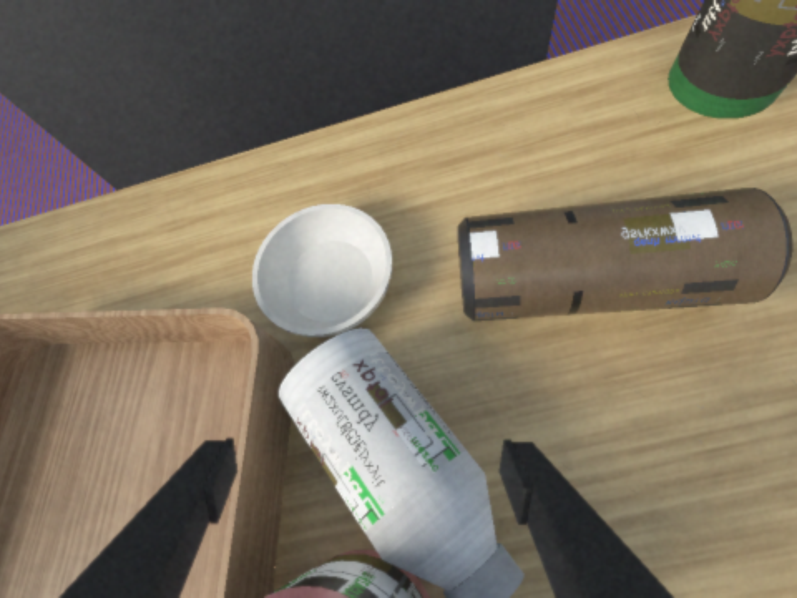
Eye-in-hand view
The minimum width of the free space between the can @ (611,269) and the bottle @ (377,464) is 4 cm.
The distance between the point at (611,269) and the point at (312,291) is 16 cm.
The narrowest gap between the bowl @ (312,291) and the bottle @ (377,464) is 1 cm.
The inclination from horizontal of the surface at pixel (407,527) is 18 degrees.
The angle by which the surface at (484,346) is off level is 0 degrees.
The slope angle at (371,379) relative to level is 31 degrees.
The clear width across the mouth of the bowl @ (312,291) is 7 cm.
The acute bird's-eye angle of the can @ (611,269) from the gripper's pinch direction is 0 degrees.
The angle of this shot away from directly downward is 23 degrees.
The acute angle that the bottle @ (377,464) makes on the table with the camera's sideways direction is 52 degrees.
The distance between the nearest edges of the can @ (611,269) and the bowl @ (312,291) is 4 cm.
